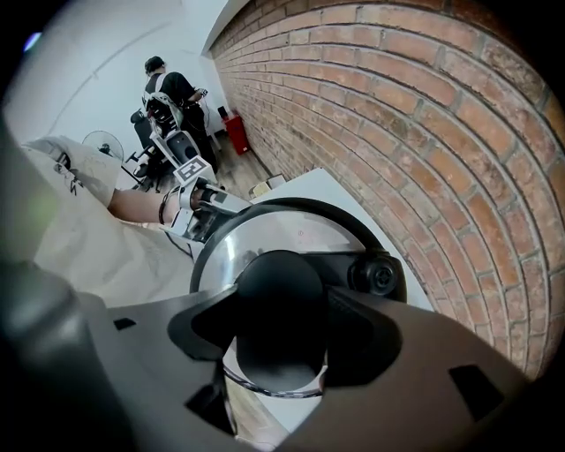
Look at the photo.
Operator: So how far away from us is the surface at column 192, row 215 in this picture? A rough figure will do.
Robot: approx. 0.21 meters
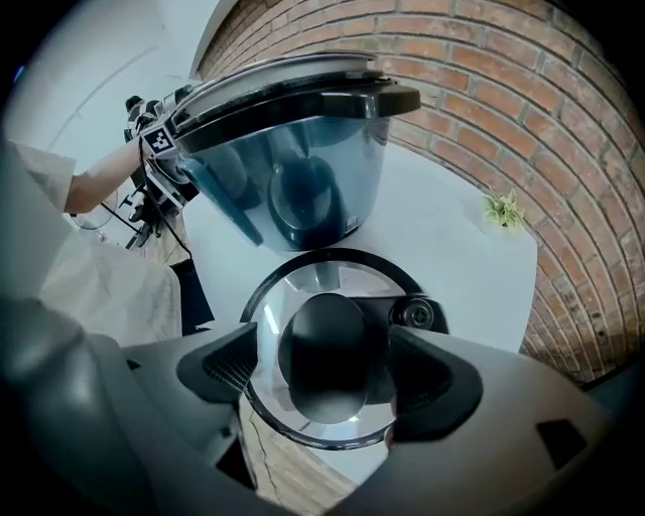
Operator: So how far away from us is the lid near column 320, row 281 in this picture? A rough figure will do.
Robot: approx. 0.20 meters
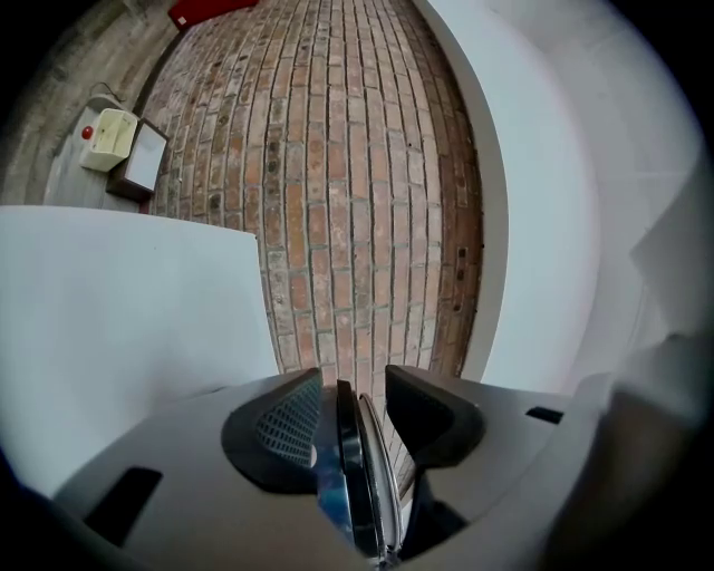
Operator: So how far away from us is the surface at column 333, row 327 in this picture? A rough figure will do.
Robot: approx. 0.49 meters
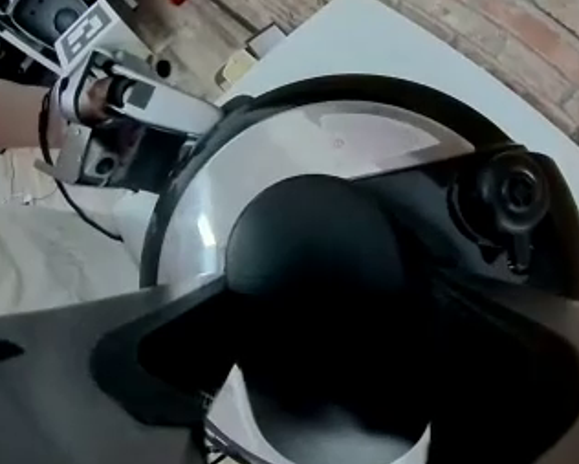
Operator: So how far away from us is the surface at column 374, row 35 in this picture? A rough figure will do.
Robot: approx. 0.34 meters
